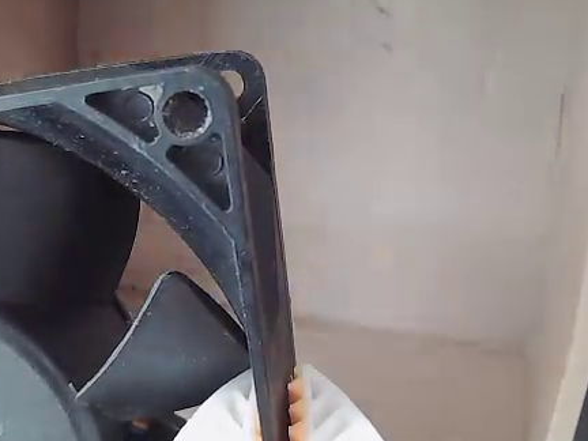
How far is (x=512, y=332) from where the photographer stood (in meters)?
0.228

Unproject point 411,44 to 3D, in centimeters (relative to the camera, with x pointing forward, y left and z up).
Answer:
(21.6, -3.5, 5.3)

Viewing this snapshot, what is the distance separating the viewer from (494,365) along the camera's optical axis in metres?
0.229

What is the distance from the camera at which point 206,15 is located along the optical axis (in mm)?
232

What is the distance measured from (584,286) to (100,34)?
179 mm

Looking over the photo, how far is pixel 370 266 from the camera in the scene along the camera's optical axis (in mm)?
237

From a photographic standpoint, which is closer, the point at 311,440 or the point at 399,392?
the point at 311,440

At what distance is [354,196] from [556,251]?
0.216ft

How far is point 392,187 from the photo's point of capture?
0.229 metres

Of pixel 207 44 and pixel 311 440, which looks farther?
pixel 207 44

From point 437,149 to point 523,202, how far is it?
0.101 feet

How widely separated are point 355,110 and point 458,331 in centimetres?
7.7

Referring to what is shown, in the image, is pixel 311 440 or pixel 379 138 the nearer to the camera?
pixel 311 440

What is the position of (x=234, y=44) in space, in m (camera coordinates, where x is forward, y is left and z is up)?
(0.232, 0.018, 0.056)

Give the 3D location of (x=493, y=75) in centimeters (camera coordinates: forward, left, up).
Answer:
(21.1, -5.9, 4.3)

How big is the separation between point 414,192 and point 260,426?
120mm

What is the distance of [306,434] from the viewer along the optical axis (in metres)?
0.124

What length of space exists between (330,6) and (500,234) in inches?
3.41

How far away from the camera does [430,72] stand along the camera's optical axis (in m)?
0.216

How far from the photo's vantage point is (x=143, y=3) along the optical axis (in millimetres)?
237

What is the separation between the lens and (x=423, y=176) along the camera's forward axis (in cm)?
22.5
